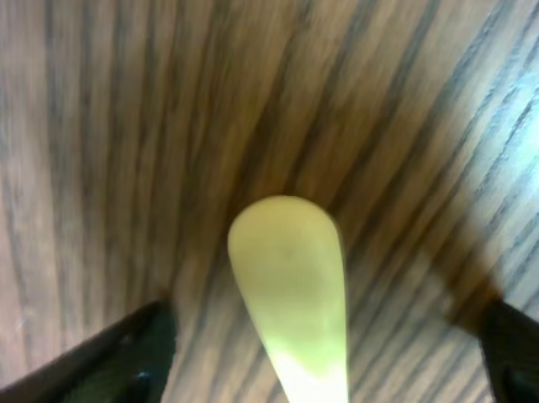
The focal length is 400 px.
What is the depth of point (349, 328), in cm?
9.7
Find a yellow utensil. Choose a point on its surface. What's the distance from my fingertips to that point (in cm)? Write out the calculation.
Where the fingertips would meet: pixel (321, 326), depth ~ 9.5 cm
Yellow utensil: pixel (283, 238), depth ~ 7.9 cm
Ahead = object depth - fingertip depth = 7.9 - 9.5 = -1.6 cm
Right of the fingertips ~ -0.8 cm
Down from the fingertips ~ -2.3 cm
Straight-line distance = sqrt(ahead**2 + right**2 + down**2) = sqrt((-1.6)**2 + (-0.8)**2 + (-2.3)**2) = 2.9 cm
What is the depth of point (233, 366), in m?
0.10
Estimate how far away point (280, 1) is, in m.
0.06
